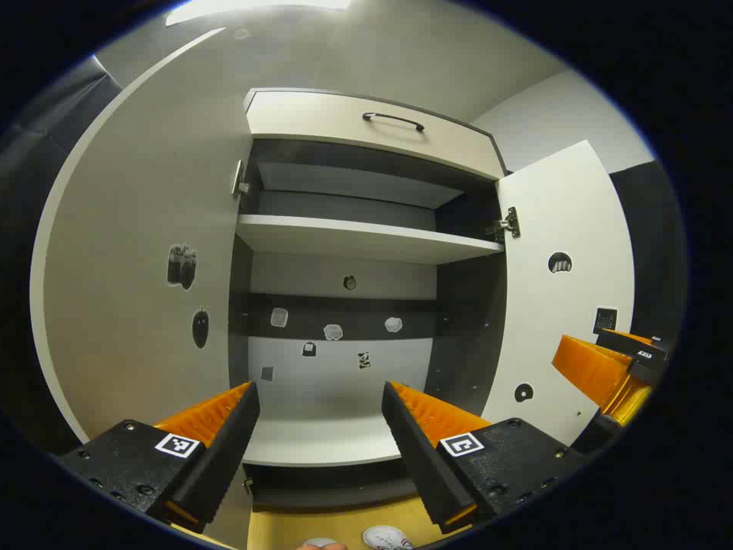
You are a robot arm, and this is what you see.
Operator: Where along the depth axis is point column 321, row 368, counting from the camera? Tell me briefly.
Robot: That's 56cm.
Operator: Camera distance of point column 443, row 299? Tell me briefly.
Robot: Roughly 64cm.
Operator: How far is point column 508, row 387 located from point column 321, row 368? Tell me briefly.
Robot: 44cm
Operator: Does point column 358, row 265 appear closer to the camera than point column 259, row 245 in this picture?
Robot: No.
Operator: Which has the larger depth value, point column 284, row 344 or point column 172, row 136? Tell me briefly.
Robot: Farther: point column 284, row 344
Operator: Estimate, in the real 3D scene, the distance from point column 443, row 299 to point column 358, row 265. Tell me briefly.
Robot: roughly 25cm
Operator: Depth reading at point column 508, row 387? Tell me briefly.
Robot: Close to 35cm.
Operator: Next, the distance between point column 172, row 136 and point column 284, row 344. Tell me briefly.
Robot: Estimated: 54cm.
